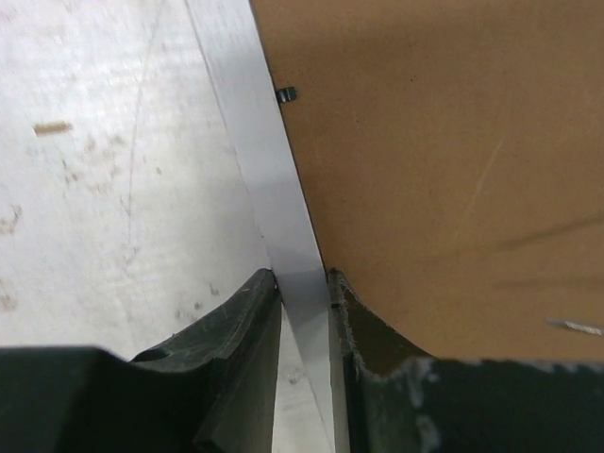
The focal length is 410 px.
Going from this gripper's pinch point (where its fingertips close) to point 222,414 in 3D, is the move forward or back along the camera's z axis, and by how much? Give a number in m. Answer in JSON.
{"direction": "back", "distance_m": 0.098}

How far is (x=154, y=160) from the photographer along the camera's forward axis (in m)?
0.152

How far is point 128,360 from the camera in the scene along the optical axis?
17.3 centimetres

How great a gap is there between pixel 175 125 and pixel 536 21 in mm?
130

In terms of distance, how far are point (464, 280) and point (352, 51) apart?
9.5 cm

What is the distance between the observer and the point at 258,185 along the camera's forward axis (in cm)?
13.4

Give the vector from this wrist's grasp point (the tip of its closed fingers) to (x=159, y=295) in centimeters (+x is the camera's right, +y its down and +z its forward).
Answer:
(-5.8, 0.9, 1.8)

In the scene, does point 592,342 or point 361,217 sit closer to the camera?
point 361,217

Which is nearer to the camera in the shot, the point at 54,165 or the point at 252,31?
the point at 252,31

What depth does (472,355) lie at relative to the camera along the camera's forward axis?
169mm

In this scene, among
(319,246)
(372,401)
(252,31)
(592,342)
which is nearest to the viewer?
(372,401)

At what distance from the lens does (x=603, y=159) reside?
0.150m

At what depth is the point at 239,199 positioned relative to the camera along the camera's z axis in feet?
0.524

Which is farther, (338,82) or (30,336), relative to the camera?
(30,336)

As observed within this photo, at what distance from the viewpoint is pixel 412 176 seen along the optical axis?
0.144 meters

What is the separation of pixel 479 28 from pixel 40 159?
0.159m

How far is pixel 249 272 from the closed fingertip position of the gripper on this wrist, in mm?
29

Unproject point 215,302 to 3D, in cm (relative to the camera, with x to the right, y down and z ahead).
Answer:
(-3.6, 3.2, 17.1)

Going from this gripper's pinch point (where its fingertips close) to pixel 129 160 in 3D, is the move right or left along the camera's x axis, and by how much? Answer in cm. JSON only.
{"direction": "left", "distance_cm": 6.3}

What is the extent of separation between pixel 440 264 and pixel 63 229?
143 mm

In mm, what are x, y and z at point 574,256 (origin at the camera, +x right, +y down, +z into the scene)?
(111, 12, 160)

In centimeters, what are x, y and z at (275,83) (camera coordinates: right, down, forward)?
(-0.8, -4.6, 13.2)

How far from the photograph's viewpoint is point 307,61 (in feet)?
0.432

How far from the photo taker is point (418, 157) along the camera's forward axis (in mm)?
142

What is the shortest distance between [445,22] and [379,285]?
0.094 metres

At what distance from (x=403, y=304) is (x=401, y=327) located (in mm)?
11

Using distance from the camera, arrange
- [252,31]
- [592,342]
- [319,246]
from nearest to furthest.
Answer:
[252,31], [319,246], [592,342]
